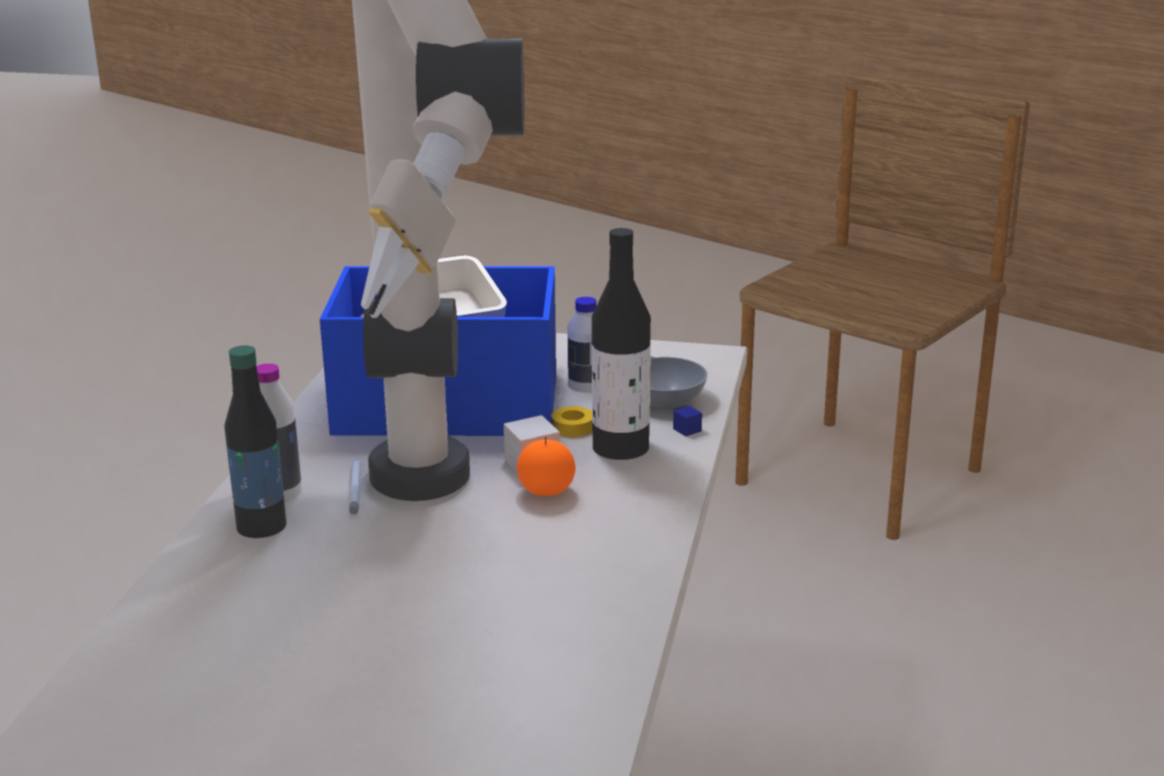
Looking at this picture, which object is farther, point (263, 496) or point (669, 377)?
point (669, 377)

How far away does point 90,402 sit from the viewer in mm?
3808

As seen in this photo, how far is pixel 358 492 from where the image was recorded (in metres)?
1.89

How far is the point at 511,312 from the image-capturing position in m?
2.17

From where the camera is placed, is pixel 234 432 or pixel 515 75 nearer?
pixel 515 75

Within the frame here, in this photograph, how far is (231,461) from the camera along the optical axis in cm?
177.0

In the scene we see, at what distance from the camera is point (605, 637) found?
1.61 metres

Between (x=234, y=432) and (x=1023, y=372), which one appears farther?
(x=1023, y=372)

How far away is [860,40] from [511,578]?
2.97 m

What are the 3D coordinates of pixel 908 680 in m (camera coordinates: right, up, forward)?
(0.585, -0.525, 2.718)

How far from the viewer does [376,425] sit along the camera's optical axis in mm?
2042

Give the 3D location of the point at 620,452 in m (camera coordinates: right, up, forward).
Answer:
(0.050, -0.084, 1.973)

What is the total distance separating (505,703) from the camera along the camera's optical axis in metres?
1.51

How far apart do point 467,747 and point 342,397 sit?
0.70m

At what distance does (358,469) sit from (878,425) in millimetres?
1983

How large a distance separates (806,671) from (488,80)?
1558mm

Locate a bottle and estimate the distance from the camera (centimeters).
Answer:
(580, 345), 213.8 centimeters

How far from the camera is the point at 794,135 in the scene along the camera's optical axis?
178.62 inches
